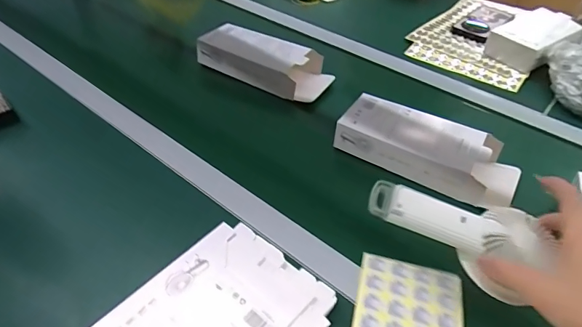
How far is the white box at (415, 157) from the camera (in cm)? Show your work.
Endpoints: (339, 117), (517, 183)
True size ≈ 27.1 cm
Size in the image = √((517 − 339)² + (183 − 117)²) = 190 px
Focal length ≈ 420 px
Distance = focal length × true size / size in the image = 420 × 27.1 / 190 = 59.9 cm
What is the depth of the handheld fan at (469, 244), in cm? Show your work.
Endpoints: (368, 208), (527, 304)
True size ≈ 17.5 cm
Size in the image = √((527 − 368)² + (304 − 208)²) = 186 px
Distance = focal length × true size / size in the image = 420 × 17.5 / 186 = 39.5 cm
